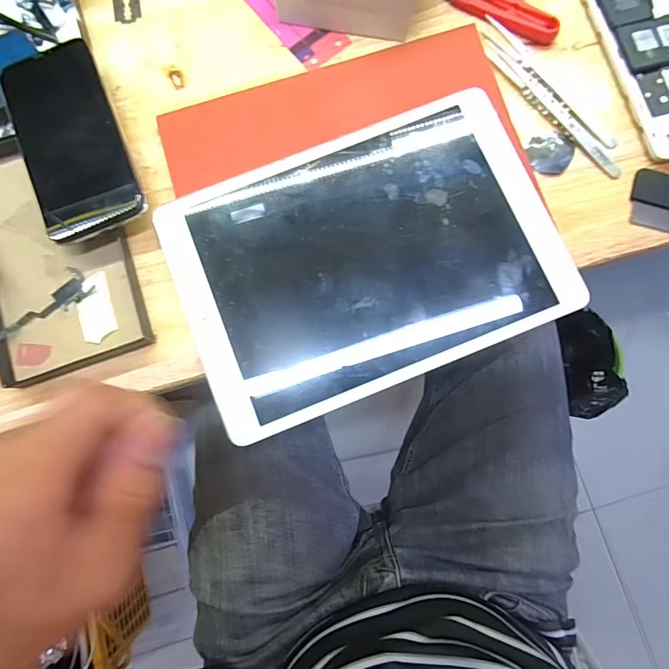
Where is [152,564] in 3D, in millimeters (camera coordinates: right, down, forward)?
(-353, 445, 755)

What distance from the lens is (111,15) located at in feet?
0.988

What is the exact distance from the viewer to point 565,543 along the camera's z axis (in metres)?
0.394

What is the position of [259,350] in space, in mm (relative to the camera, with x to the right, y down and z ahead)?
(-48, 11, 251)

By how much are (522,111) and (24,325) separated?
383 mm

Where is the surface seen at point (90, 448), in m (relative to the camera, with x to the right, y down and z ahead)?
(-0.084, 0.040, 0.135)

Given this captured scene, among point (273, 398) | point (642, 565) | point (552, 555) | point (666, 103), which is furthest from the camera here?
point (642, 565)

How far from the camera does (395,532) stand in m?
0.419

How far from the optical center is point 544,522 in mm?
387

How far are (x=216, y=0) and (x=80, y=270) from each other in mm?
228

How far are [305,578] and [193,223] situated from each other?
32.6 centimetres

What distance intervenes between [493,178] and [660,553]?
91.2cm

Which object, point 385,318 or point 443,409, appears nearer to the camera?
point 385,318

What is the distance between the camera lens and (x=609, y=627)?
84.1cm

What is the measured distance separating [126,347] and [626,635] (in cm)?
112.2

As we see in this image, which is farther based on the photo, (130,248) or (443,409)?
(443,409)

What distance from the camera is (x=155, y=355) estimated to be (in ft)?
0.875

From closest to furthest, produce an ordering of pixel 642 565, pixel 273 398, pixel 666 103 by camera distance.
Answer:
pixel 273 398 < pixel 666 103 < pixel 642 565

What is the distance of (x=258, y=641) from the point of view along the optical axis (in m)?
0.347

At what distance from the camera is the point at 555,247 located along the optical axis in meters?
0.254

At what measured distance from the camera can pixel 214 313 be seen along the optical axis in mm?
256

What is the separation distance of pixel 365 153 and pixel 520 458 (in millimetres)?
336

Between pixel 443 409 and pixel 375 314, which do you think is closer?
pixel 375 314
